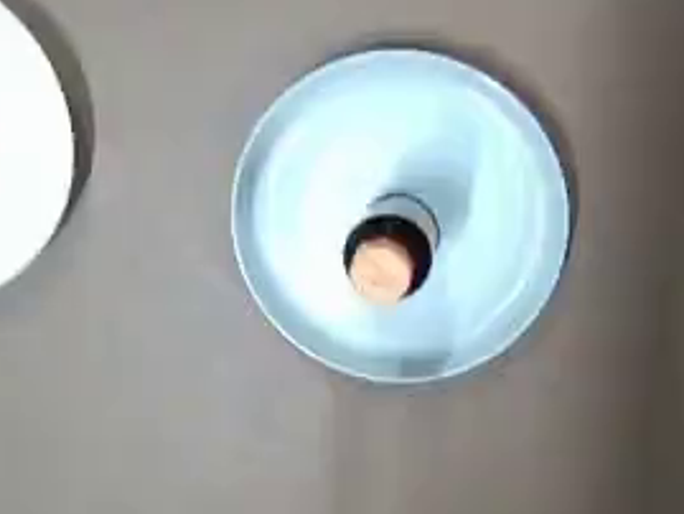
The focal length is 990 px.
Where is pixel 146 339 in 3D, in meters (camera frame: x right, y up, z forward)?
(-0.112, -0.048, 0.600)

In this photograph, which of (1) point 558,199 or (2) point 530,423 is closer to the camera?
(1) point 558,199

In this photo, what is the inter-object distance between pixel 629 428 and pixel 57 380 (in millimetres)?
340

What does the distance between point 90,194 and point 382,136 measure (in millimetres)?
170

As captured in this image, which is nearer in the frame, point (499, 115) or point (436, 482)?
point (499, 115)

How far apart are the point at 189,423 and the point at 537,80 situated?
28.8cm

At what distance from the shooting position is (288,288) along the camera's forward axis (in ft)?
1.88

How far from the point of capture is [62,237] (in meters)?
0.59

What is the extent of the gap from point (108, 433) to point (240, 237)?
152 millimetres

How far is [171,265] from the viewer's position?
58.8 cm

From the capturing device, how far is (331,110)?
21.52 inches

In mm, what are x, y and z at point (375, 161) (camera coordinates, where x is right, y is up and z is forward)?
(20, 53, 552)

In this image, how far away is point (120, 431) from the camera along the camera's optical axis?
2.022 ft

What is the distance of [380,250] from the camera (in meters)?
0.47

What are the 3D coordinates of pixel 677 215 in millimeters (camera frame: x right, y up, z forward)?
(190, 24, 539)

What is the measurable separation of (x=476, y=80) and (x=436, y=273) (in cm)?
11.2

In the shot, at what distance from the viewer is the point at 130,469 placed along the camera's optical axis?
62.1 cm

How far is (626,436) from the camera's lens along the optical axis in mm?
573

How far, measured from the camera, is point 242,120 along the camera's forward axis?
56.2cm

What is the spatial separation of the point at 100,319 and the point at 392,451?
18.8 cm

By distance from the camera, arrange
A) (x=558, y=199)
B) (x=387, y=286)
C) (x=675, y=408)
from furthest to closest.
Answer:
(x=675, y=408), (x=558, y=199), (x=387, y=286)

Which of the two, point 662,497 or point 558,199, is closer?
point 558,199

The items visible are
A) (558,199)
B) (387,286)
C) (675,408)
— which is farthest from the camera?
(675,408)
